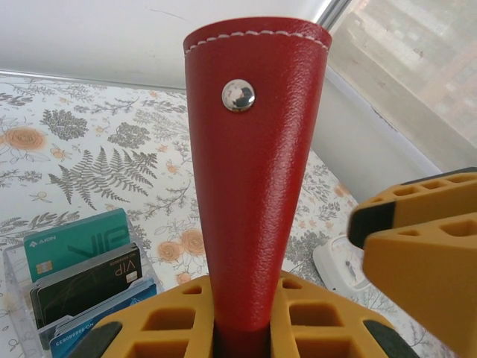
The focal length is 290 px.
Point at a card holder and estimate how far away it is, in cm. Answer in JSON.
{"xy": [13, 257], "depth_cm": 22.5}
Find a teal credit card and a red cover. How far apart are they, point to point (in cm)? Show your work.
Teal credit card: pixel (55, 249), depth ~ 24.2 cm
Red cover: pixel (250, 153), depth ~ 5.8 cm
Gap across the image ~ 16.5 cm
Depth gap = 24.2 - 5.8 = 18.4 cm
Distance = sqrt(gap across the image**2 + depth gap**2) = sqrt(16.5**2 + 18.4**2) = 24.7 cm
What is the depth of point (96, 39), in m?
0.515
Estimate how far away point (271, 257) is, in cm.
6.1
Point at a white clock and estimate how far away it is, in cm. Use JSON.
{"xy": [338, 260], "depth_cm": 46.4}
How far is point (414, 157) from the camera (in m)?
0.701
